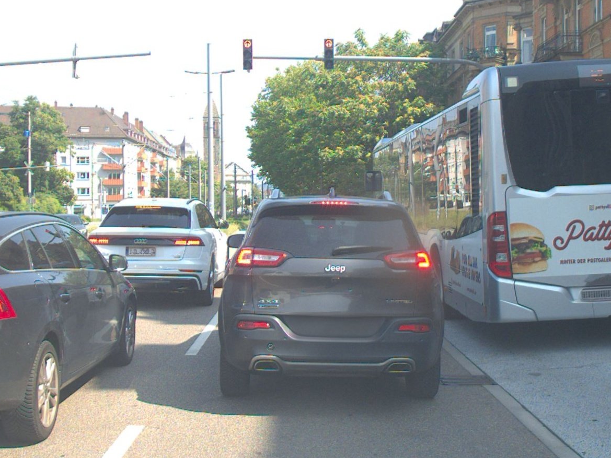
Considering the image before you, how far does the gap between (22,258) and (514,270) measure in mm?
5234

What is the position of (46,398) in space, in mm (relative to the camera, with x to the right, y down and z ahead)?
(-1678, 1050, 5502)

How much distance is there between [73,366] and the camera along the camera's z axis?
6257mm

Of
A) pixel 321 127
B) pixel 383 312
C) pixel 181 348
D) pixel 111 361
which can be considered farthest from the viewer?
pixel 321 127

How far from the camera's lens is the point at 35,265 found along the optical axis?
18.7 feet

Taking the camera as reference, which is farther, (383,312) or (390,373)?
(390,373)

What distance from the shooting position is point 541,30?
45592 millimetres

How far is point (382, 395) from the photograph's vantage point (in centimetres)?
683

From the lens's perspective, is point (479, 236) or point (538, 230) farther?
point (479, 236)

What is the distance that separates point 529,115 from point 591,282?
1790 mm

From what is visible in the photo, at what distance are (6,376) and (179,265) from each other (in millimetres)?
7752

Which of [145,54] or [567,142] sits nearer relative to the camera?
[567,142]

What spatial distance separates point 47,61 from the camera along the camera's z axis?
23.3m

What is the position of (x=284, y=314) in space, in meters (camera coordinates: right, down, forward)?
(-0.16, 0.61, 6.39)

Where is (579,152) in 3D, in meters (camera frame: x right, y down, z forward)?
(2.83, -0.76, 8.70)

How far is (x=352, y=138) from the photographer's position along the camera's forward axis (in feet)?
213

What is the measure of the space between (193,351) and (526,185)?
3936mm

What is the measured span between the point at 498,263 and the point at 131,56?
54.5ft

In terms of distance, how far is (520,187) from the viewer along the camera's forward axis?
344 inches

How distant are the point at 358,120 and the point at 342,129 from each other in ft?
18.5

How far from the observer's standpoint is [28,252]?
5.67 m

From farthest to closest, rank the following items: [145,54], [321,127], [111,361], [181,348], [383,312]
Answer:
[321,127]
[145,54]
[181,348]
[111,361]
[383,312]

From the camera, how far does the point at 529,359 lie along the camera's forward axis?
8.71 metres
